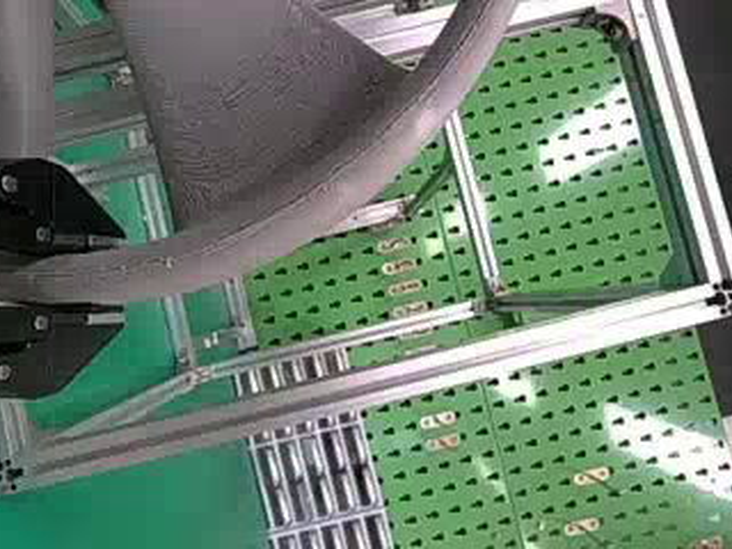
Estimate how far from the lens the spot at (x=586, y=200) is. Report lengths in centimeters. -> approximately 117.3 centimeters
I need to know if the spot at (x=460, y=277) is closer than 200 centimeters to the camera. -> yes
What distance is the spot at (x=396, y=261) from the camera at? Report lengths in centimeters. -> approximately 112.4 centimeters
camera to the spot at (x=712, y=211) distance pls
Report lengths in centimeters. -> approximately 29.2 centimeters
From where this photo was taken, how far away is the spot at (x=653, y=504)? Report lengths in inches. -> approximately 44.9 inches
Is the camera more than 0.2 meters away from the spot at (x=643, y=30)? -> yes
